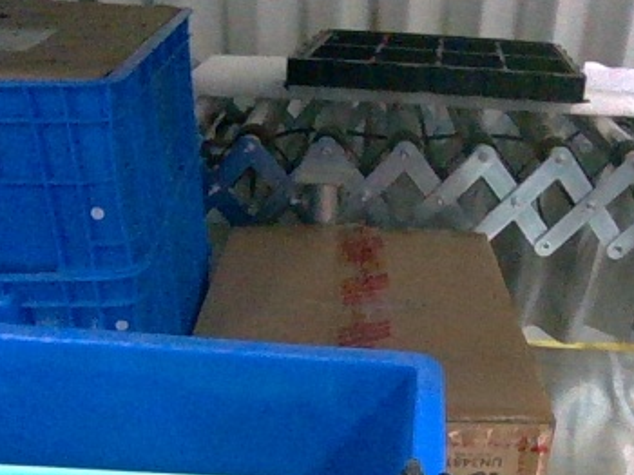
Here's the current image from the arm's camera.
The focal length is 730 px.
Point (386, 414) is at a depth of 0.48 metres.
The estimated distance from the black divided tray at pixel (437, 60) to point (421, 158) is 0.28 metres.
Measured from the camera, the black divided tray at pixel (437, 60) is 1.32 metres away.
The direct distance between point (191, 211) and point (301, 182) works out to 0.23 metres.
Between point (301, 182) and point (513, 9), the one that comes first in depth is point (301, 182).
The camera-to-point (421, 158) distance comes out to 1.12 metres.
